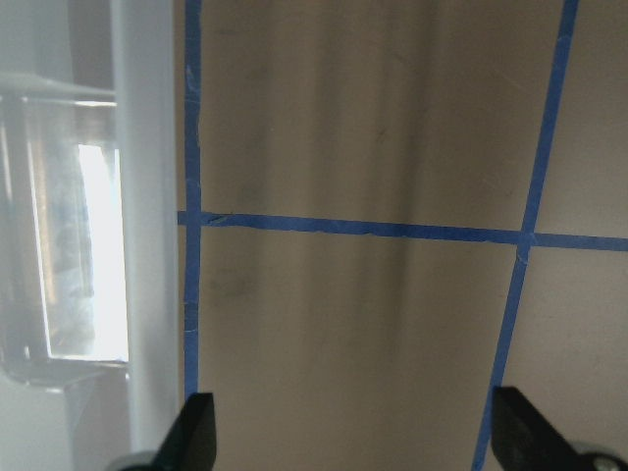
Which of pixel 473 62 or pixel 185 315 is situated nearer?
pixel 473 62

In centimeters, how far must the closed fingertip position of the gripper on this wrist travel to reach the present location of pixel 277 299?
17.6

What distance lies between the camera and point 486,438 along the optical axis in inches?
14.79

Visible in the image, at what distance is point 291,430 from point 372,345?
9.6 centimetres

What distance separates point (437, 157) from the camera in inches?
12.23

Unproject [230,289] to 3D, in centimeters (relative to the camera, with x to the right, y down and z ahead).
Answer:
(-6.5, 4.1, 32.6)

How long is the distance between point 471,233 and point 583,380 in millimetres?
164

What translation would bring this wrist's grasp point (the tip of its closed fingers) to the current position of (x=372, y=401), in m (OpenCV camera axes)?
(0.031, 0.074, 0.199)

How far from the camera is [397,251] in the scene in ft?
1.07

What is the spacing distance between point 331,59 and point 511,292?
214 mm

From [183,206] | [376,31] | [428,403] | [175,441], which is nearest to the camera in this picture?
[175,441]

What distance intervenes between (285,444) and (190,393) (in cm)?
8.6

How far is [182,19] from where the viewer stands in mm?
277

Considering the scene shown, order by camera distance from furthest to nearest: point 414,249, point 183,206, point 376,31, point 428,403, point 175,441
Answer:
point 428,403 → point 414,249 → point 183,206 → point 376,31 → point 175,441

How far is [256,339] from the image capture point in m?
0.34

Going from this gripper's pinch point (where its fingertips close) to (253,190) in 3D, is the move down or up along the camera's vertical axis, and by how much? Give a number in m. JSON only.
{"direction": "up", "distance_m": 0.088}

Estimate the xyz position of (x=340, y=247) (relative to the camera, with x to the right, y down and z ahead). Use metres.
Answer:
(0.014, 0.011, 0.323)

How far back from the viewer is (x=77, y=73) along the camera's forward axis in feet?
0.91

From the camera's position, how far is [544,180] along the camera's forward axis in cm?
32.0

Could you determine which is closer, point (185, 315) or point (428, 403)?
point (185, 315)

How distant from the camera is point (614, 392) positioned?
0.37 metres

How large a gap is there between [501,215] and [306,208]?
14.0 centimetres

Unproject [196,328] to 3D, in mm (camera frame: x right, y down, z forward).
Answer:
(-90, 70, 332)

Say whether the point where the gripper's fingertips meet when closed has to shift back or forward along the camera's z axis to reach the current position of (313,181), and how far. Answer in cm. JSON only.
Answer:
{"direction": "forward", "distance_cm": 15.0}

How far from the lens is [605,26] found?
295 millimetres
